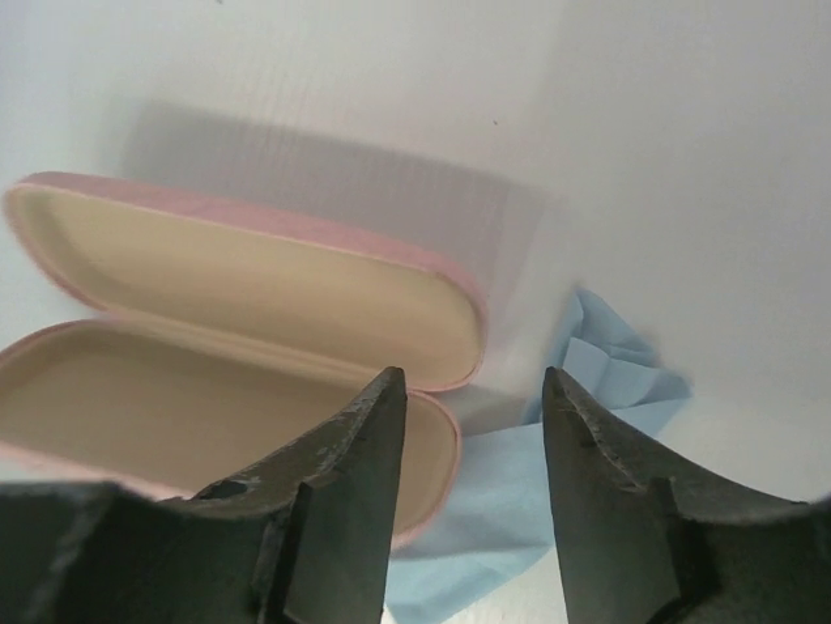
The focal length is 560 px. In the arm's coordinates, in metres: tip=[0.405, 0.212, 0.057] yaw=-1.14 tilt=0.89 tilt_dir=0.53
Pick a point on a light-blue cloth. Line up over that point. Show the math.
Light-blue cloth: at (485, 539)
Where the gripper would land: (490, 360)
Gap right in the image ≈ 0.000 m
Gap up in the image ≈ -0.055 m
Image right, in the arm's axes = (cos(yaw), sin(yaw)) = (cos(-1.14), sin(-1.14)) = (0.418, -0.909)
Image up, in the arm's axes = (-sin(yaw), cos(yaw)) = (0.909, 0.418)
Move = gap right × image right + gap up × image up = 0.000 × (0.418, -0.909) + (-0.055) × (0.909, 0.418) = (-0.050, -0.023) m
New position = tip + move = (0.405, 0.212) + (-0.050, -0.023) = (0.355, 0.189) m
Distance to move = √((-0.050)² + (-0.023)²) = 0.055 m
Lined up to begin with (within 0.02 m)? 0.055 ≥ 0.02, so no
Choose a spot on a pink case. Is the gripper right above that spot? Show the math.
Pink case: at (265, 301)
Where the gripper would land: (490, 360)
Gap right in the image ≈ -0.074 m
Gap up in the image ≈ 0.021 m
Image right, in the arm's axes = (cos(yaw), sin(yaw)) = (cos(-1.14), sin(-1.14)) = (0.418, -0.909)
Image up, in the arm's axes = (-sin(yaw), cos(yaw)) = (0.909, 0.418)
Move = gap right × image right + gap up × image up = -0.074 × (0.418, -0.909) + 0.021 × (0.909, 0.418) = (-0.012, 0.076) m
New position = tip + move = (0.405, 0.212) + (-0.012, 0.076) = (0.393, 0.288) m
Distance to move = √((-0.012)² + 0.076²) = 0.077 m
Lined up (within 0.02 m)? 0.077 ≥ 0.02, so no
